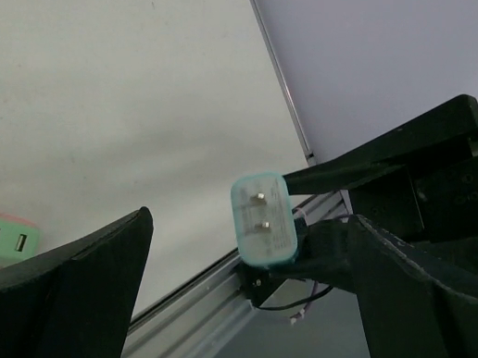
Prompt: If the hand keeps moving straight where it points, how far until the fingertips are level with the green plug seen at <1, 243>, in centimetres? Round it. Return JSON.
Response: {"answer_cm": 4}

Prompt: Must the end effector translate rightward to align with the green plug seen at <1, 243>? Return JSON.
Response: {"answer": false}

